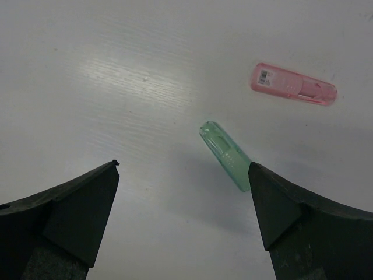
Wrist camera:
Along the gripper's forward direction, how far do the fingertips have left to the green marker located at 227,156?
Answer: 5.9 centimeters
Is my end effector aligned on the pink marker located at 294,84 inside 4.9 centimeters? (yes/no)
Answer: no
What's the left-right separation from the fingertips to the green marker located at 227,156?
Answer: 4.3 centimeters to the right
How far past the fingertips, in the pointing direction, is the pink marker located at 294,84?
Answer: 10.3 centimeters
